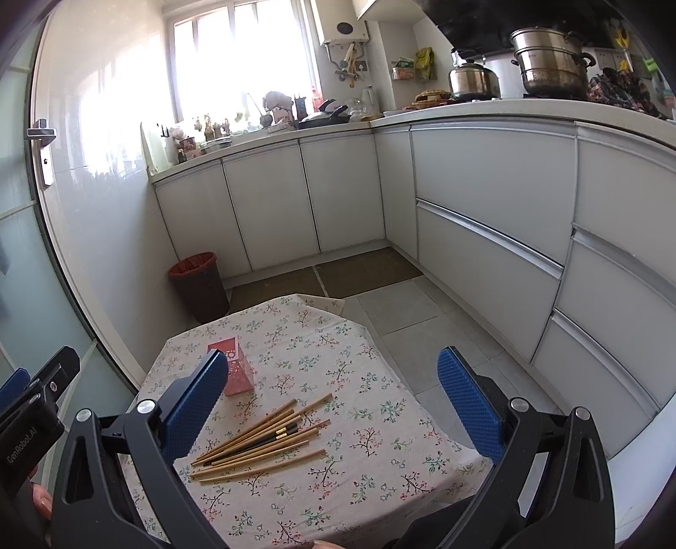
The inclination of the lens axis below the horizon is 29°.
